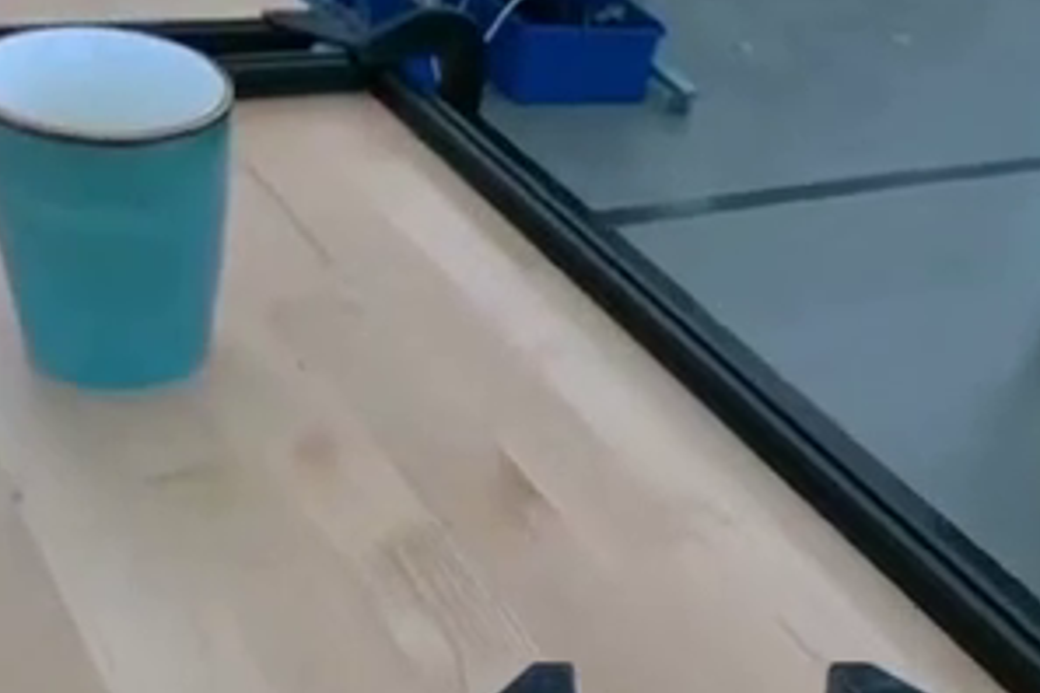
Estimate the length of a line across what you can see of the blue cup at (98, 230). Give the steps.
Actual span ≈ 13.7 cm
Endpoints: (98, 29), (98, 386)
Apparent span = 386 - 29 = 357 px
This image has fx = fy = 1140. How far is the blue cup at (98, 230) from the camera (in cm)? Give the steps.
Distance = focal length · actual span / apparent span = 1140 · 13.7 / 357 = 43.7 cm
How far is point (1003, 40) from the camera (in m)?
4.08
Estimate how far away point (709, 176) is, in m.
2.71
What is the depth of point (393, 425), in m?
0.49
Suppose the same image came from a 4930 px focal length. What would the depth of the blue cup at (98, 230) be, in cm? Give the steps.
Distance = focal length · actual span / apparent span = 4930 · 13.7 / 357 = 189.2 cm
